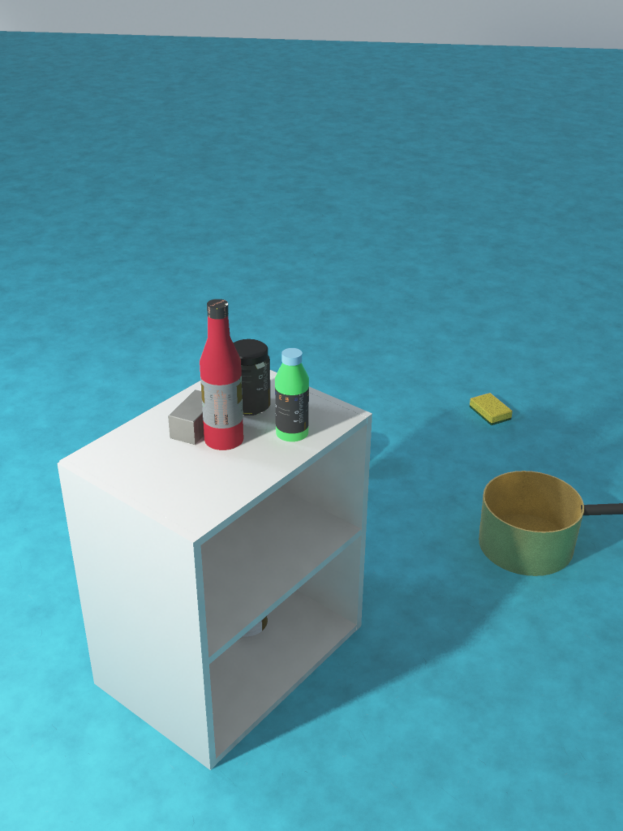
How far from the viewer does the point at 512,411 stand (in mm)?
2376

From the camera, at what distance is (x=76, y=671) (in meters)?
1.700

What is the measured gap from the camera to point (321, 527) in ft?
5.438

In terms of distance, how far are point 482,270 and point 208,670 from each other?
203.5 cm

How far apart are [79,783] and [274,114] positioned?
368.0 centimetres

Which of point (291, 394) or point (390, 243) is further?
point (390, 243)

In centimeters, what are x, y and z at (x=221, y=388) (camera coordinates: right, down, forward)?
(-13.1, -3.9, 139.0)

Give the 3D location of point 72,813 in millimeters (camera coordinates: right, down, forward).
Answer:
(-364, 607, 1466)

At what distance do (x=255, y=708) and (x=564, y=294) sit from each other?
1.846m

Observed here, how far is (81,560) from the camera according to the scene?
150.4 centimetres

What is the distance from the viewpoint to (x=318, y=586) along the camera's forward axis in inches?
71.13

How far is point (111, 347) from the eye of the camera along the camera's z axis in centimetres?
267.7

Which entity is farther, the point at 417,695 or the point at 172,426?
the point at 417,695

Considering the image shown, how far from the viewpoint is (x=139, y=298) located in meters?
2.937

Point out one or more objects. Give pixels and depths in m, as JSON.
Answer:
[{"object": "block", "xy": [187, 419], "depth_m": 1.441}, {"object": "jar", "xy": [254, 376], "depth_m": 1.486}]

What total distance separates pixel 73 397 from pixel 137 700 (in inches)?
41.69

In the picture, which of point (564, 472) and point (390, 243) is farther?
point (390, 243)

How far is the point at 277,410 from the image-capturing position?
145.6cm
